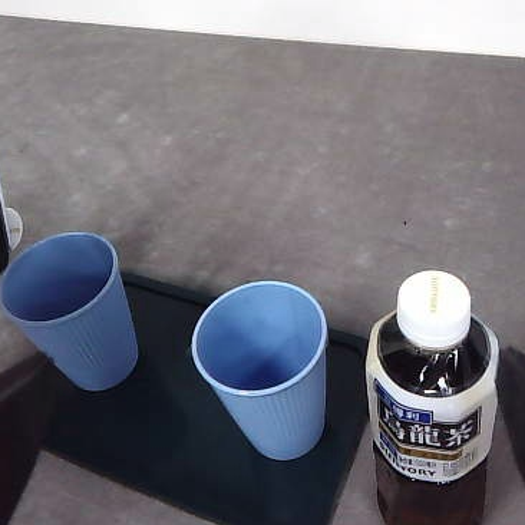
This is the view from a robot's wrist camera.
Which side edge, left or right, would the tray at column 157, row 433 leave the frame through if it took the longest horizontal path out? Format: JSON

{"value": "right"}

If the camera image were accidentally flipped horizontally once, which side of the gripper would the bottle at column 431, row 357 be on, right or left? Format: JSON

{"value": "left"}

